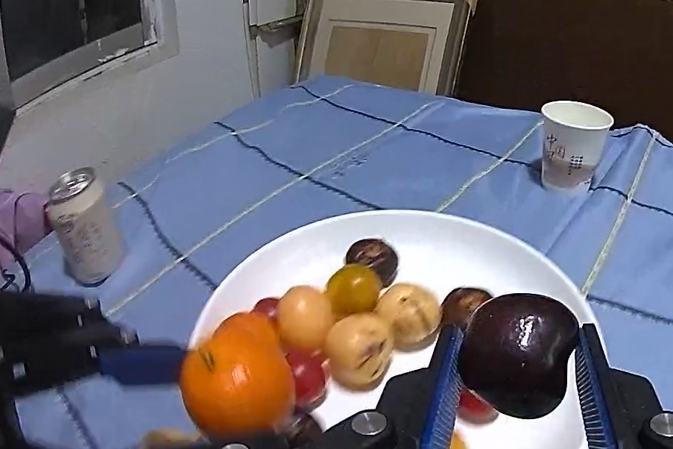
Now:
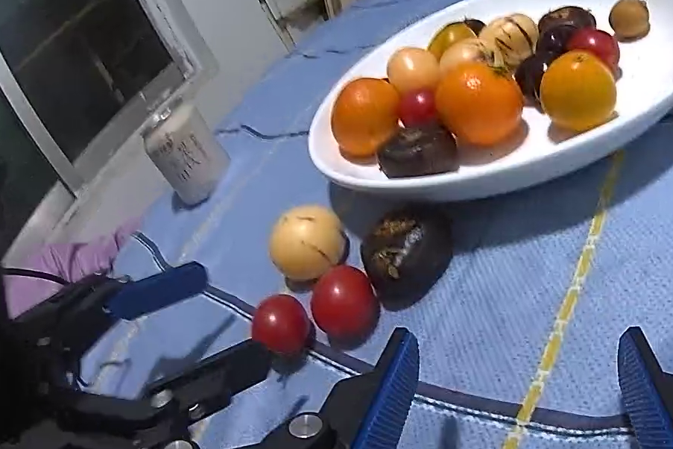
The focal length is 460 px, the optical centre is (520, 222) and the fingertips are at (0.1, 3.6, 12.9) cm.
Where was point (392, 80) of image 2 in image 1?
[280, 326]
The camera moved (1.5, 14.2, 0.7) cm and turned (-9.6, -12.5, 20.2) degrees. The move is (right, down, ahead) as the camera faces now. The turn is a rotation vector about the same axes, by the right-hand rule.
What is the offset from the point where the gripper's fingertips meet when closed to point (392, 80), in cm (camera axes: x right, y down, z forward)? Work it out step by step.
Same point in image 1: (280, 326)
Lens distortion: too large to triangulate
Depth ~ 27.1 cm
Right of the camera ~ -8.0 cm
Down from the camera ~ -8.9 cm
From the fingertips = (right, down, depth) - fingertips = (-8.0, -8.9, 27.1) - (0.1, 3.6, 12.9) = (-8.1, -12.5, 14.2) cm
Between the fingers? no
